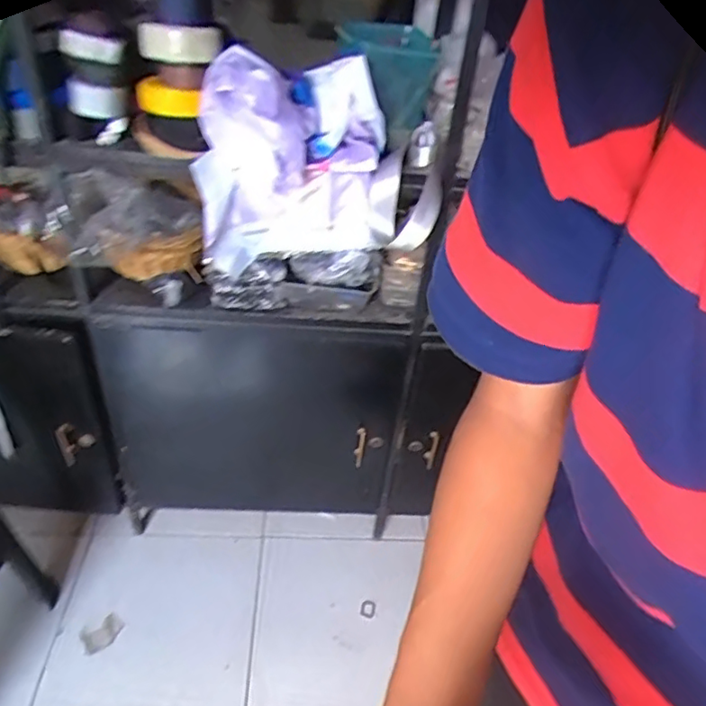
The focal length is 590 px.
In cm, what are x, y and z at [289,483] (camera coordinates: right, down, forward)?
(-14.2, 29.1, 131.2)

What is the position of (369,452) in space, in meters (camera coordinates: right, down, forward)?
(0.035, 0.209, 1.232)

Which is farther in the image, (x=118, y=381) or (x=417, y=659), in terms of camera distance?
(x=118, y=381)

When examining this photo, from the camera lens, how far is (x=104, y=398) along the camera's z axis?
1079mm

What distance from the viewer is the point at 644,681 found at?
0.363 metres

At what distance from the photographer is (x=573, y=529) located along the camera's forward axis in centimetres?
39.7

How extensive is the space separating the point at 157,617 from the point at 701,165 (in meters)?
1.324

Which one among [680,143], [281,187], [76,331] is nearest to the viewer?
[680,143]

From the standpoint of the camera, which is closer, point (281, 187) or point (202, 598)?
point (281, 187)

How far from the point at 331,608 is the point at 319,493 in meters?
0.247

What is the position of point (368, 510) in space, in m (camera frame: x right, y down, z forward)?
(0.037, 0.370, 1.384)

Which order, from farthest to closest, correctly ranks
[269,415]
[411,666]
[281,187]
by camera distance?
[269,415] > [281,187] > [411,666]

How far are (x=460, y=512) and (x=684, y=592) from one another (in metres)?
0.146

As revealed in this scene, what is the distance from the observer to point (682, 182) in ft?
0.655

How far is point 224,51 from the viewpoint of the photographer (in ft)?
2.567

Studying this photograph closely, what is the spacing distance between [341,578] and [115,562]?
503 mm

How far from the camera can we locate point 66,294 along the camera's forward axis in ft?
3.132

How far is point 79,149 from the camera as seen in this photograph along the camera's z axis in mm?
781

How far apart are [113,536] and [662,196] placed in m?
1.374

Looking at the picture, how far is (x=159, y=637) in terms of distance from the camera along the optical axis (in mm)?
1208

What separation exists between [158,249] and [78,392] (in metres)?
0.311

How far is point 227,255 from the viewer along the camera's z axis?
93.2cm

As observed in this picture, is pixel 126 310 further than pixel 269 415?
No
